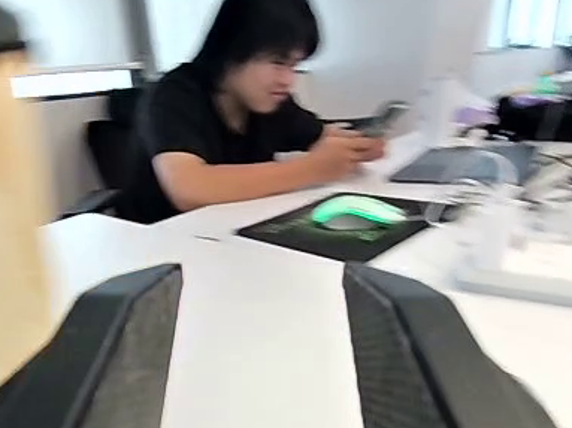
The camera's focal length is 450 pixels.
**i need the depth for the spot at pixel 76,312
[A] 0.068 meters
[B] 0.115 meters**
A

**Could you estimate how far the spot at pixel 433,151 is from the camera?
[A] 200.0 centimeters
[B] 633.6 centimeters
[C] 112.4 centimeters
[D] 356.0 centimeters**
C

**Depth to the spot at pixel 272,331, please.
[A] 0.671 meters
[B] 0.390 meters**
B

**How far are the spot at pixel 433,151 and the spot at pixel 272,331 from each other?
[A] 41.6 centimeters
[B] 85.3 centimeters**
B

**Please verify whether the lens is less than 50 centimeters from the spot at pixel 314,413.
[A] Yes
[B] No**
A

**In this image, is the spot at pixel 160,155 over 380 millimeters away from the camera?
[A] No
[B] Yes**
B

